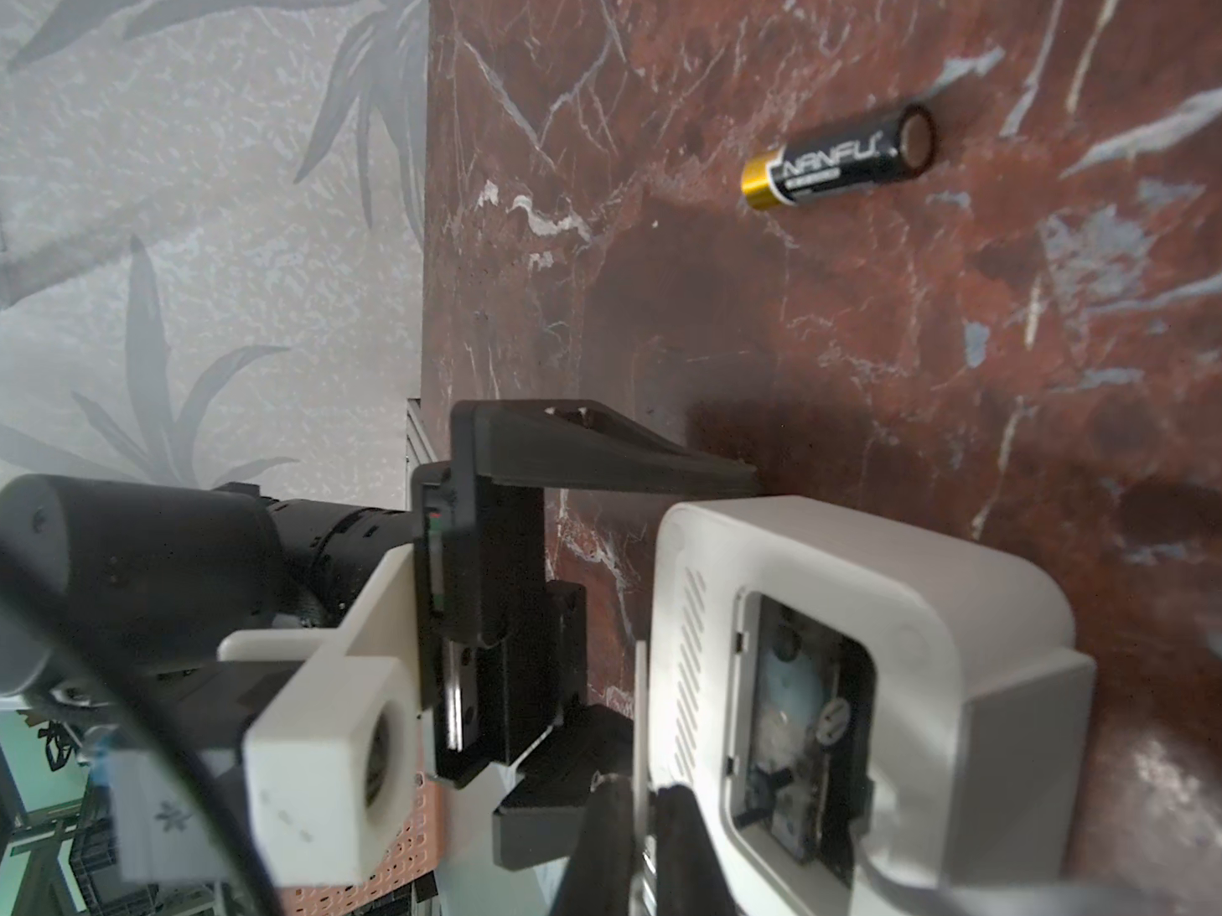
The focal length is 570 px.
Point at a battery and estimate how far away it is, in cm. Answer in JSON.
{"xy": [872, 149], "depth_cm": 12.1}
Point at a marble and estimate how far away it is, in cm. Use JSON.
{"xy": [1107, 351], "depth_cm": 9.9}
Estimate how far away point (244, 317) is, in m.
0.59
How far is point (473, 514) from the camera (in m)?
0.17
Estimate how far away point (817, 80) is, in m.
0.15
